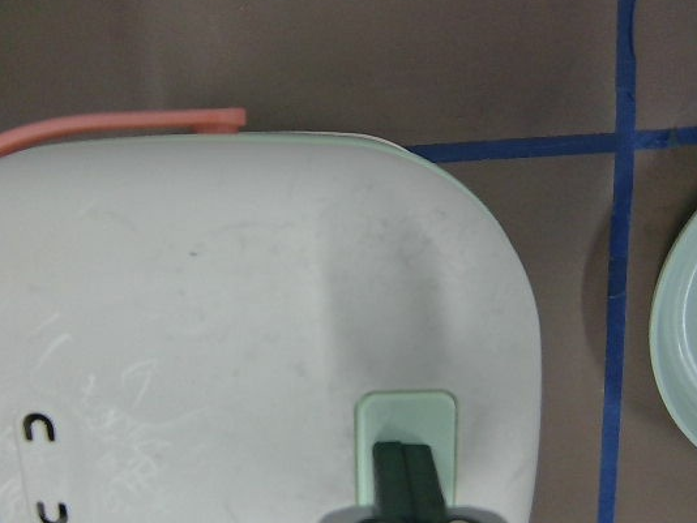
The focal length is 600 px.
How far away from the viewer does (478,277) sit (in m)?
0.15

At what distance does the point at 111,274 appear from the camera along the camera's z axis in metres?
0.15

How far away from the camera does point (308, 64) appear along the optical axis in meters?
0.31

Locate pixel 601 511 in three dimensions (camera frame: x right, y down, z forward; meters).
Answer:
(0.155, 0.154, 0.366)

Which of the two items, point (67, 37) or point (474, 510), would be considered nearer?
point (474, 510)

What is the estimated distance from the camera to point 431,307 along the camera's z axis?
0.15m

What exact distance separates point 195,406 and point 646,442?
0.996 ft

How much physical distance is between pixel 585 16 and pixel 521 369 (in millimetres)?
221

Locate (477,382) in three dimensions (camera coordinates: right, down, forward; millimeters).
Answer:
(32, 31, 151)

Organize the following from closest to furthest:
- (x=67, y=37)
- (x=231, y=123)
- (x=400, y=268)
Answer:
(x=400, y=268) < (x=231, y=123) < (x=67, y=37)

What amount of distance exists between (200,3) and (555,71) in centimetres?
18.3

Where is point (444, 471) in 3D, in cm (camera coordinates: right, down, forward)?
(2.5, 5.4, 15.6)

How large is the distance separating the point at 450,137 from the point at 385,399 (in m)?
0.20

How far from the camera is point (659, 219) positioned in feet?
1.05

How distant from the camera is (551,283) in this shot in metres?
0.33

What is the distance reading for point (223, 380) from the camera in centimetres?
15.0

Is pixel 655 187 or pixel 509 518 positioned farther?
pixel 655 187

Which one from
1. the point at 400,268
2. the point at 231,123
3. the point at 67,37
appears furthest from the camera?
the point at 67,37

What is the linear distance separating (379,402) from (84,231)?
0.08 metres

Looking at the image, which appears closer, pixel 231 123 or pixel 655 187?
pixel 231 123

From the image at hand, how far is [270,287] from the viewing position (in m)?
0.14

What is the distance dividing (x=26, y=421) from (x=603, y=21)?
30.0cm

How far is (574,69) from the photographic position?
0.30 metres
